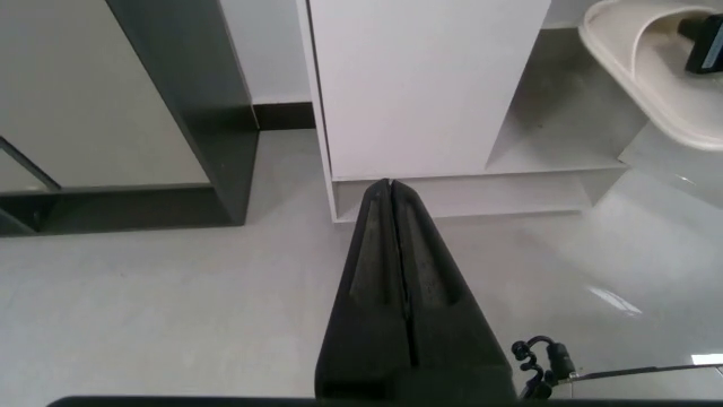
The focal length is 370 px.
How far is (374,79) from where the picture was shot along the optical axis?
1.358 ft

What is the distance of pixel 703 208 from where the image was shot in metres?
0.678

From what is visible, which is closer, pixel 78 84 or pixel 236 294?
pixel 78 84

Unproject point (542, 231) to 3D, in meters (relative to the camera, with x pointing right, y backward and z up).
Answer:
(0.329, -0.665, -0.041)

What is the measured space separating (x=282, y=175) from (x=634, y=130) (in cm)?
59.4

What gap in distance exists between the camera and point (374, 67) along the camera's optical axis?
40.0cm

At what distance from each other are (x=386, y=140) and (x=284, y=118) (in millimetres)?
370

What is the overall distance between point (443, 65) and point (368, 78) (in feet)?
0.271

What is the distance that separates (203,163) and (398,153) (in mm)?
275

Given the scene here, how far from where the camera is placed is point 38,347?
0.565 m

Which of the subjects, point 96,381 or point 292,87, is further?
point 292,87

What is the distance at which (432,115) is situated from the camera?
0.465m

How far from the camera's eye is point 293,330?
574mm

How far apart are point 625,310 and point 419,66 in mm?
518

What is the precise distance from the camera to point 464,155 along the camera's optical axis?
53.1cm

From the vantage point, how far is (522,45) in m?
0.387

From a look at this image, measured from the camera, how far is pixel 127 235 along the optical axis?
2.188 feet

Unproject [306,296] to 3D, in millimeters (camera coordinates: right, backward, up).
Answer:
(-89, -603, -144)

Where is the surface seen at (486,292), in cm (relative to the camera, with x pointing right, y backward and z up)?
(20.7, -60.9, -13.9)

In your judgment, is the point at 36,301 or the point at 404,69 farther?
the point at 36,301

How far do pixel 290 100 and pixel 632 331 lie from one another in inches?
28.77
